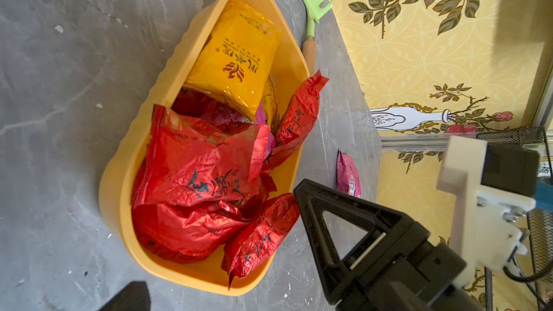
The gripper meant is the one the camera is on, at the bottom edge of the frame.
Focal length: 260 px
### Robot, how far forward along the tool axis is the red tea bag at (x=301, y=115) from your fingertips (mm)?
177

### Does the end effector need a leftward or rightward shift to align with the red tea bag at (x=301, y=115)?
right

